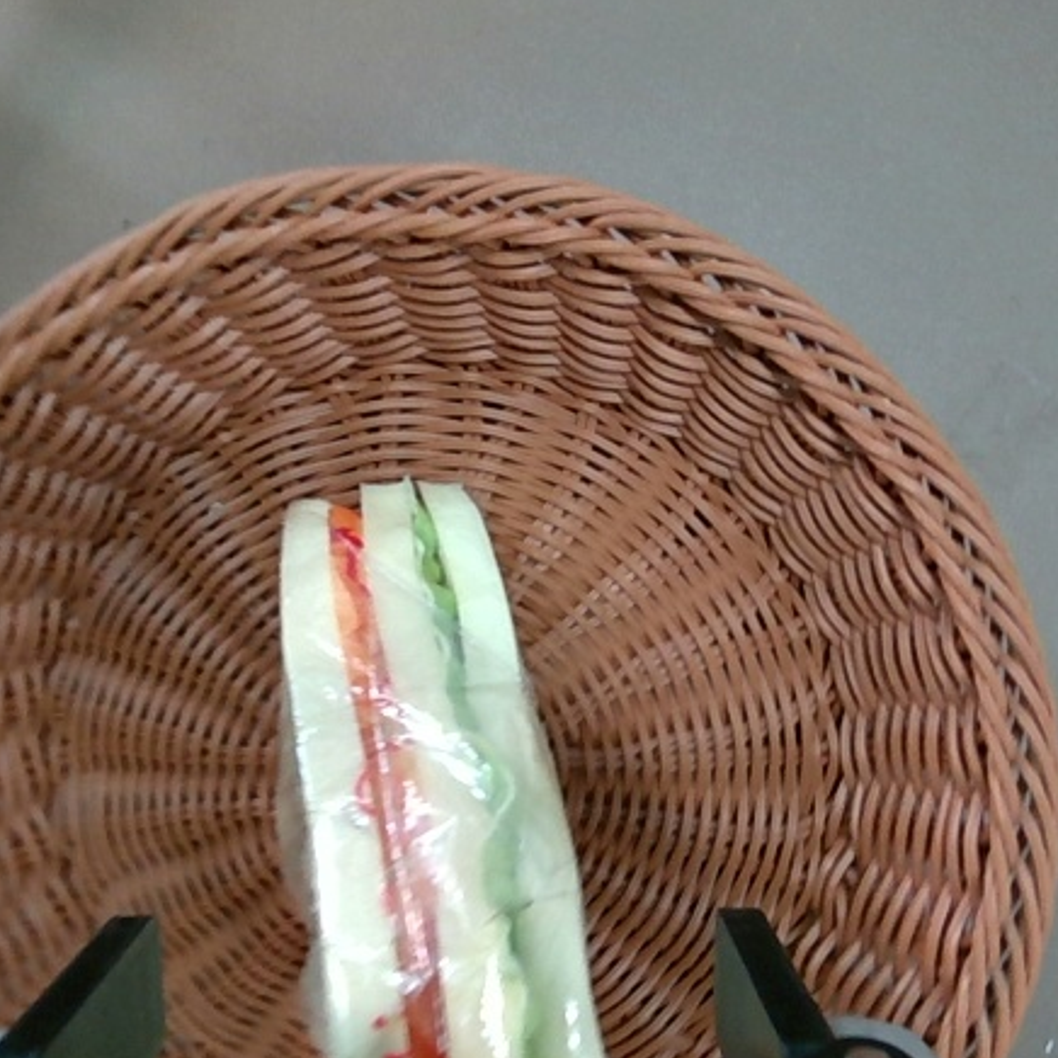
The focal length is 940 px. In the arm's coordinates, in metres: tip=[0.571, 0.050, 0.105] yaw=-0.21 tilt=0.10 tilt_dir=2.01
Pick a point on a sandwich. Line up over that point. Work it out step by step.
Sandwich: pixel (421, 833)
Where the gripper would land: (435, 874)
Error right in the image ≈ -0.004 m
Error up in the image ≈ 0.005 m
Image right, in the arm's axes = (cos(yaw), sin(yaw)) = (cos(-0.21), sin(-0.21)) = (0.978, -0.208)
Image up, in the arm's axes = (-sin(yaw), cos(yaw)) = (0.208, 0.978)
Move = error right · image right + error up · image up = -0.004 · (0.978, -0.208) + 0.005 · (0.208, 0.978) = (-0.003, 0.006) m
Goal = tip + move = (0.571, 0.050) + (-0.003, 0.006) = (0.568, 0.056) m
Length of the move = √((-0.003)² + 0.006²) = 0.007 m
Lined up before moving (within 0.02 m)? 0.007 < 0.02, so yes
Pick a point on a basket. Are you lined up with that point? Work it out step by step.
Basket: pixel (814, 619)
Where the gripper would land: (435, 874)
Error right in the image ≈ 0.090 m
Error up in the image ≈ 0.033 m
Image right, in the arm's axes = (cos(yaw), sin(yaw)) = (cos(-0.21), sin(-0.21)) = (0.978, -0.208)
Image up, in the arm's axes = (-sin(yaw), cos(yaw)) = (0.208, 0.978)
Move = error right · image right + error up · image up = 0.090 · (0.978, -0.208) + 0.033 · (0.208, 0.978) = (0.095, 0.014) m
Goal = tip + move = (0.571, 0.050) + (0.095, 0.014) = (0.666, 0.064) m
Length of the move = √(0.095² + 0.014²) = 0.096 m
Lined up (within 0.02 m)? 0.096 ≥ 0.02, so no
